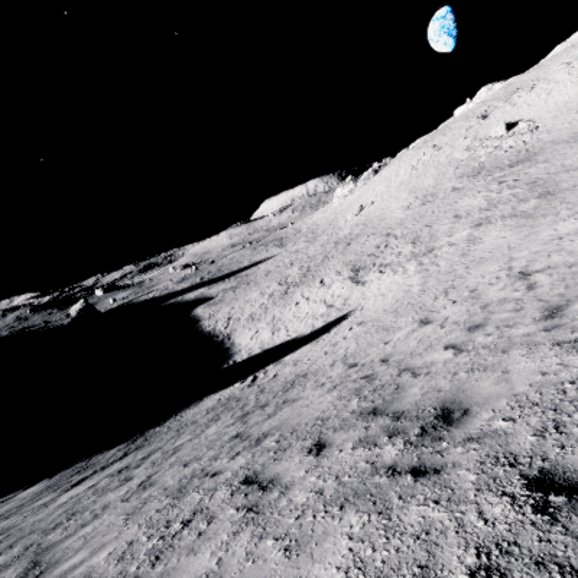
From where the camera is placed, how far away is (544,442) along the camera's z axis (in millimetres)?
4399

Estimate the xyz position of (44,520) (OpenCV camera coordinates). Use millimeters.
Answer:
(-5226, 4822, 10452)

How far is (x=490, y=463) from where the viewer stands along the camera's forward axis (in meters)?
4.47

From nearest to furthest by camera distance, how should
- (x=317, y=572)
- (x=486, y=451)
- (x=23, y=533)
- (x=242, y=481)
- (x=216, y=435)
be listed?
(x=317, y=572) → (x=486, y=451) → (x=242, y=481) → (x=23, y=533) → (x=216, y=435)

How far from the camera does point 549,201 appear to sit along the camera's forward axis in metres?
23.5

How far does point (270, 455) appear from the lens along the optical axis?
25.0ft

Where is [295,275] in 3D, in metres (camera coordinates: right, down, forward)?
(0.57, -1.64, 46.70)

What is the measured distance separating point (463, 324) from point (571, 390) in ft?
21.1

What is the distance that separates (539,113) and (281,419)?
53.6 m

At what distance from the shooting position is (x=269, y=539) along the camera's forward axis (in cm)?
483

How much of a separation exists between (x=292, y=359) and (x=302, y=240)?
171ft

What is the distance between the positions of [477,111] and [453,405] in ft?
223

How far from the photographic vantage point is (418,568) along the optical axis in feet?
11.4

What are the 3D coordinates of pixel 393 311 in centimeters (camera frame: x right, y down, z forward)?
(449, 82, 2058)

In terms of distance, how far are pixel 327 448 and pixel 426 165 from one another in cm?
5982

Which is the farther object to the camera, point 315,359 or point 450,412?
point 315,359

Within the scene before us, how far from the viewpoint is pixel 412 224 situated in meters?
39.9

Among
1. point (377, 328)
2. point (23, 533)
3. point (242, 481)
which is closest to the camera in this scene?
point (242, 481)

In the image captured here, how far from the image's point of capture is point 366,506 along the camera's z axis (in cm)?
466

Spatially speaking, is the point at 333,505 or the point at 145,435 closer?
the point at 333,505

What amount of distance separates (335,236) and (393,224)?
17.4m

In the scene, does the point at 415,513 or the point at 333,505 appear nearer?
the point at 415,513

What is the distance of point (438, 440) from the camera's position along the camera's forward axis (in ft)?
18.0
